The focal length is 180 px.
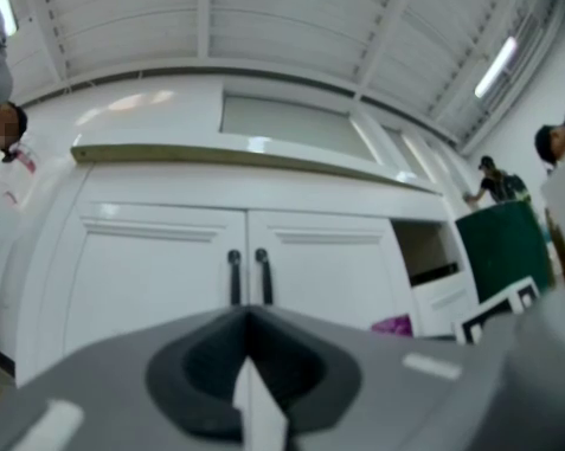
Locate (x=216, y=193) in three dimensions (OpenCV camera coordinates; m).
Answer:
(-0.101, -0.050, 0.259)

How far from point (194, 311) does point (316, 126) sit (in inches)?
79.64

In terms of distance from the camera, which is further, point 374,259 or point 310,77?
point 310,77

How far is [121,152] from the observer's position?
0.21 meters

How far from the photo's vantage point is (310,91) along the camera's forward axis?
182.4cm

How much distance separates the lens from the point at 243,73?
5.243 ft

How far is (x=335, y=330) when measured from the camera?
7.8 cm

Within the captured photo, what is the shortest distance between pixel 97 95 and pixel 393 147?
3176mm

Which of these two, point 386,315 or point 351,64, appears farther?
point 351,64

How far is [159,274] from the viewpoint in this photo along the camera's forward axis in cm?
18.5

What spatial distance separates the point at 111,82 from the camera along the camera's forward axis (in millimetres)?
1102

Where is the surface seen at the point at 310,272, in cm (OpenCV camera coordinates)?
(4.1, 6.8, 25.5)

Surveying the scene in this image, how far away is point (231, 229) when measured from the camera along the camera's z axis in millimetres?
242

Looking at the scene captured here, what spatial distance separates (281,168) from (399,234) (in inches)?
12.14

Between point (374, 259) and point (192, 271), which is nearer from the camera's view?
point (192, 271)

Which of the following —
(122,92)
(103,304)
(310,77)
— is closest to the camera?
(103,304)

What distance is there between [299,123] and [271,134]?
1.373 feet

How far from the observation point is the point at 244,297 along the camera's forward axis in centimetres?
20.8

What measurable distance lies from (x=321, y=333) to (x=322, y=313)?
0.17 metres

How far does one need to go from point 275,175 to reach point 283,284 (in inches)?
7.32

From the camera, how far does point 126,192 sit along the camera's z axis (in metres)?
0.21

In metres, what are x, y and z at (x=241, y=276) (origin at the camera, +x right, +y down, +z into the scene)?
(-0.051, 0.065, 0.218)

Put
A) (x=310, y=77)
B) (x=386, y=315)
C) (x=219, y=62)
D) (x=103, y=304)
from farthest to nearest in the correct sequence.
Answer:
1. (x=310, y=77)
2. (x=219, y=62)
3. (x=386, y=315)
4. (x=103, y=304)
